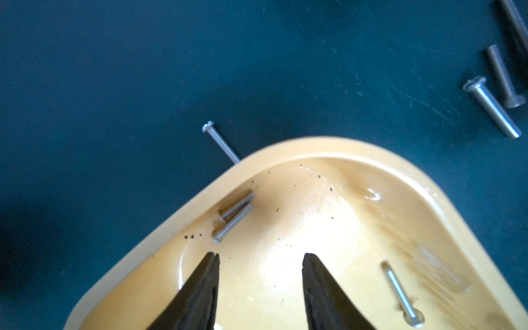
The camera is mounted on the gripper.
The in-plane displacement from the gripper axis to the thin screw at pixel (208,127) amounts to 0.035 metres left and 0.051 metres up.
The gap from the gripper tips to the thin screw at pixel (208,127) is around 0.082 metres.
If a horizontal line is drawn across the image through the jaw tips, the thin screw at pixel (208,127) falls above it.
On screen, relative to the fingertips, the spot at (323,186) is higher.
